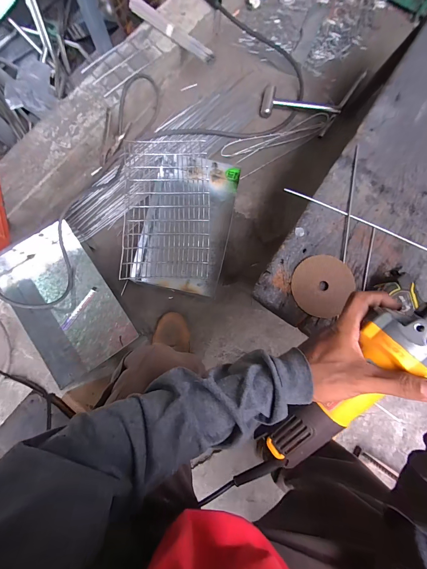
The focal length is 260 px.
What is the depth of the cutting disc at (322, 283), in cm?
42.1
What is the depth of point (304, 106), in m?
0.882
